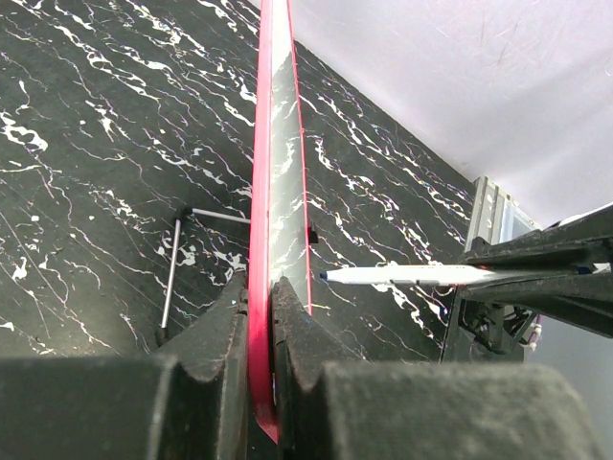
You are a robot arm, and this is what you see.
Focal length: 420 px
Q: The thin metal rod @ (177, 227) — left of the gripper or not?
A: Yes.
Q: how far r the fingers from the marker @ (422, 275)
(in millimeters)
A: Roughly 95 mm.
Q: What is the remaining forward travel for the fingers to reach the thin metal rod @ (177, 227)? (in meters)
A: About 0.204 m, forward only.
